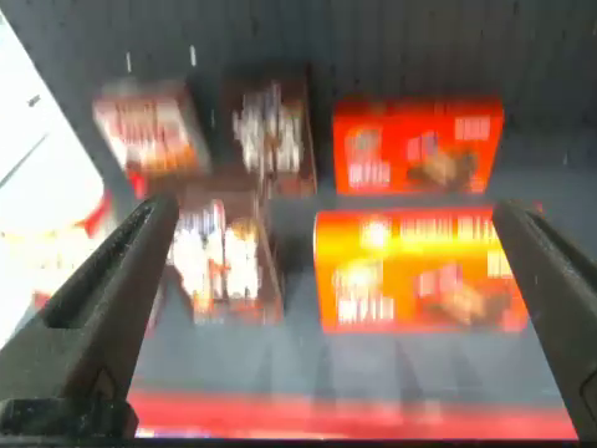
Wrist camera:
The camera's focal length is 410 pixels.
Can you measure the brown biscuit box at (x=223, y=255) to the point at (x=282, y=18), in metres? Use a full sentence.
The point at (x=282, y=18) lies at a distance from the brown biscuit box at (x=223, y=255) of about 0.247 meters.

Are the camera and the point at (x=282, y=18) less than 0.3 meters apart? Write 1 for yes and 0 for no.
0

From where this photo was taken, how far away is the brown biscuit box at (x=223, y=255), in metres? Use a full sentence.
From the viewpoint of this photo, the brown biscuit box at (x=223, y=255) is 0.311 meters away.

